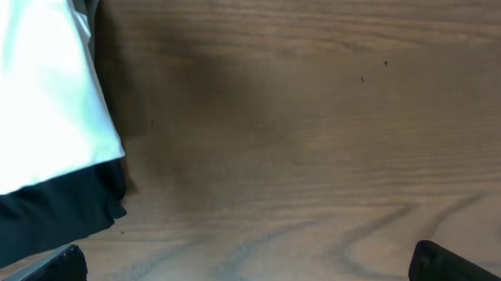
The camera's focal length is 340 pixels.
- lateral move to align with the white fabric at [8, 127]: left by 15.3 cm
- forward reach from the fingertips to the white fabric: 13.3 cm
